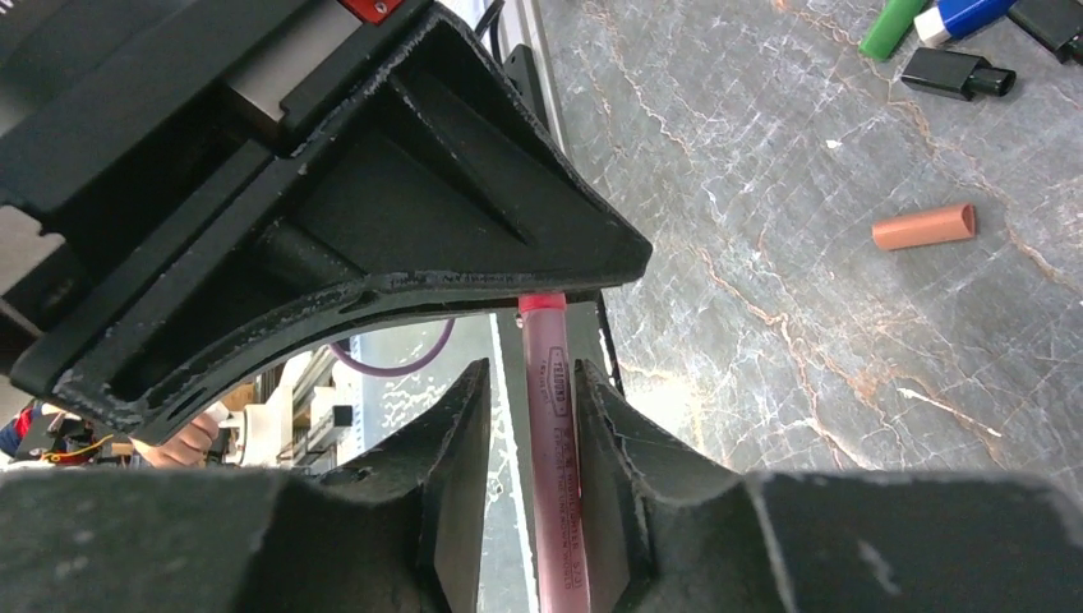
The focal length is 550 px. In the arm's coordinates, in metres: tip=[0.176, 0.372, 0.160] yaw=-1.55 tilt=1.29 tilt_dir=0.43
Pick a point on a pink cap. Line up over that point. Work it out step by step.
Pink cap: pixel (551, 300)
Where the gripper would land: (816, 387)
Error right in the picture ≈ 0.021 m (measured parallel to the ground, though from here the point appears left of the landing spot)
Error up in the picture ≈ 0.015 m
Picture right, in the arm's axes = (cos(yaw), sin(yaw)) = (cos(-1.55), sin(-1.55)) = (0.021, -1.000)
Picture up, in the arm's axes = (-sin(yaw), cos(yaw)) = (1.000, 0.021)
Move = error right · picture right + error up · picture up = 0.021 · (0.021, -1.000) + 0.015 · (1.000, 0.021) = (0.015, -0.021) m
Goal = tip + move = (0.176, 0.372) + (0.015, -0.021) = (0.191, 0.351) m
Length of the move = √(0.015² + (-0.021)²) = 0.026 m
Lined up before the move (within 0.02 m)? 0.026 ≥ 0.02, so no
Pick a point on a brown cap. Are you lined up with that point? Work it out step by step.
Brown cap: pixel (934, 226)
Where the gripper would land: (816, 387)
Error right in the picture ≈ 0.055 m
Error up in the picture ≈ 0.055 m
Picture right, in the arm's axes = (cos(yaw), sin(yaw)) = (cos(-1.55), sin(-1.55)) = (0.021, -1.000)
Picture up, in the arm's axes = (-sin(yaw), cos(yaw)) = (1.000, 0.021)
Move = error right · picture right + error up · picture up = 0.055 · (0.021, -1.000) + 0.055 · (1.000, 0.021) = (0.056, -0.054) m
Goal = tip + move = (0.176, 0.372) + (0.056, -0.054) = (0.232, 0.318) m
Length of the move = √(0.056² + (-0.054)²) = 0.078 m
Lined up (within 0.02 m)? 0.078 ≥ 0.02, so no
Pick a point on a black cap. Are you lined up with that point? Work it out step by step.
Black cap: pixel (945, 73)
Where the gripper would land: (816, 387)
Error right in the picture ≈ 0.065 m
Error up in the picture ≈ 0.110 m
Picture right, in the arm's axes = (cos(yaw), sin(yaw)) = (cos(-1.55), sin(-1.55)) = (0.021, -1.000)
Picture up, in the arm's axes = (-sin(yaw), cos(yaw)) = (1.000, 0.021)
Move = error right · picture right + error up · picture up = 0.065 · (0.021, -1.000) + 0.110 · (1.000, 0.021) = (0.111, -0.063) m
Goal = tip + move = (0.176, 0.372) + (0.111, -0.063) = (0.287, 0.309) m
Length of the move = √(0.111² + (-0.063)²) = 0.128 m
Lined up (within 0.02 m)? 0.128 ≥ 0.02, so no
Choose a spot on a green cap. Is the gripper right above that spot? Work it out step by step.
Green cap: pixel (893, 24)
Where the gripper would land: (816, 387)
Error right in the picture ≈ 0.051 m
Error up in the picture ≈ 0.141 m
Picture right, in the arm's axes = (cos(yaw), sin(yaw)) = (cos(-1.55), sin(-1.55)) = (0.021, -1.000)
Picture up, in the arm's axes = (-sin(yaw), cos(yaw)) = (1.000, 0.021)
Move = error right · picture right + error up · picture up = 0.051 · (0.021, -1.000) + 0.141 · (1.000, 0.021) = (0.142, -0.048) m
Goal = tip + move = (0.176, 0.372) + (0.142, -0.048) = (0.318, 0.324) m
Length of the move = √(0.142² + (-0.048)²) = 0.150 m
Lined up (within 0.02 m)? 0.150 ≥ 0.02, so no
